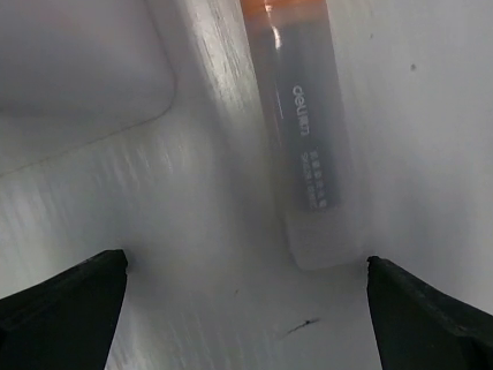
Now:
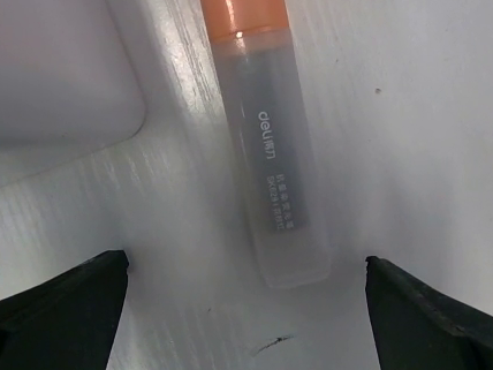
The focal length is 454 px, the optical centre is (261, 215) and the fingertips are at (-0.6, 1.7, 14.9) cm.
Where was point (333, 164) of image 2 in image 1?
[368, 141]
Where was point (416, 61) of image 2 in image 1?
[453, 37]
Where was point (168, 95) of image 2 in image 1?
[198, 71]
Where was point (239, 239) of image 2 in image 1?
[269, 219]
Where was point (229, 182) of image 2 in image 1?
[261, 160]
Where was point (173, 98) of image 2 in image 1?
[203, 74]
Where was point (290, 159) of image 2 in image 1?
[325, 136]
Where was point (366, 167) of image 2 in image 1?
[401, 146]
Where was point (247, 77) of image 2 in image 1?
[280, 51]
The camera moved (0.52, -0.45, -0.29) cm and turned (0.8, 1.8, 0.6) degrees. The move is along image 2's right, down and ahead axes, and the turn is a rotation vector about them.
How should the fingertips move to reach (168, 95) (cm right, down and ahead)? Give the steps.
Match in image 1: (198, 71)
Lens distortion: small
With the camera's turn undone = (198, 71) rotated by (-0.8, -1.8, -0.6) degrees = (182, 78)
Disparity in y = 78 - 95 = -17 px
Pixels from centre = 78 - 215 = -137 px
Depth = (focal length * move down - pixels from centre * move ahead) / disparity = (454 * (-0.45) - (-137) * (-0.29)) / (-17) = (-204.3 - 39.73) / (-17) = -244.03 / (-17) = 14.4 cm
Right of the camera = (x - centre x) * depth / focal length = (168 - 261) * 14.4 / 454 = -2.9 cm
Down from the camera = (y - centre y) * depth / focal length = (95 - 215) * 14.4 / 454 = -3.8 cm
From the fingertips = (right, down, depth) - fingertips = (-2.9, -3.8, 14.4) - (-0.6, 1.7, 14.9) = (-2.3, -5.5, -0.5) cm
Between the fingers? no
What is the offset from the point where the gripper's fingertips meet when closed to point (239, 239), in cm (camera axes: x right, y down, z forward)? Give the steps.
Match in image 1: (269, 219)
Lens distortion: small
With the camera's turn undone = (269, 219) rotated by (-0.8, -1.8, -0.6) degrees = (255, 225)
Disparity in x = 255 - 239 = 16 px
Pixels from centre = 255 - 261 = -6 px
Depth = (focal length * move right - pixels from centre * move ahead) / disparity = (454 * 0.52 - (-6) * (-0.29)) / 16 = (236.08 - 1.74) / 16 = 234.34 / 16 = 14.6 cm
Right of the camera = (x - centre x) * depth / focal length = (239 - 261) * 14.6 / 454 = -0.7 cm
Down from the camera = (y - centre y) * depth / focal length = (239 - 215) * 14.6 / 454 = 0.8 cm
From the fingertips = (right, down, depth) - fingertips = (-0.7, 0.8, 14.6) - (-0.6, 1.7, 14.9) = (-0.1, -0.9, -0.3) cm
Between the fingers? yes
